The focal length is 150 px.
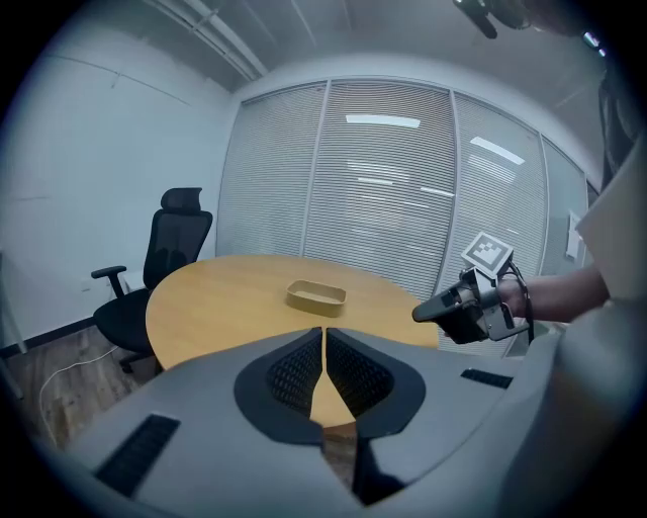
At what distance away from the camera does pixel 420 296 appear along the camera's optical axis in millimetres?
1086

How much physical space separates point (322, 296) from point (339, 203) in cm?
87.9

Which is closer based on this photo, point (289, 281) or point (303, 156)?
point (289, 281)

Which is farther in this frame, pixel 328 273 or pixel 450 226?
pixel 450 226

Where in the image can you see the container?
(315, 296)

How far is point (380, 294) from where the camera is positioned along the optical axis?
0.612 meters

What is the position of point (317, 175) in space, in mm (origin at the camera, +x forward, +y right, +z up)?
(1188, -58, 689)

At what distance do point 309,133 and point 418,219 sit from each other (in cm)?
118.9

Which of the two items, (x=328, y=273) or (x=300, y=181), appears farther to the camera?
(x=300, y=181)

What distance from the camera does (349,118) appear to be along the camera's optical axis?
3.427 ft

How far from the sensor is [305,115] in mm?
1138

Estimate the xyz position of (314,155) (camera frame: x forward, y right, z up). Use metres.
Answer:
(1.162, -0.085, 0.877)

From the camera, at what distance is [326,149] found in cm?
113.9

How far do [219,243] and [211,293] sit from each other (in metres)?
1.532

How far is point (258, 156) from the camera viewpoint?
132.4cm

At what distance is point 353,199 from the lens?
1.139 m

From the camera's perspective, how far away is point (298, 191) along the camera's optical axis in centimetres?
125.0

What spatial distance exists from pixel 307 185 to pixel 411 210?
0.859m
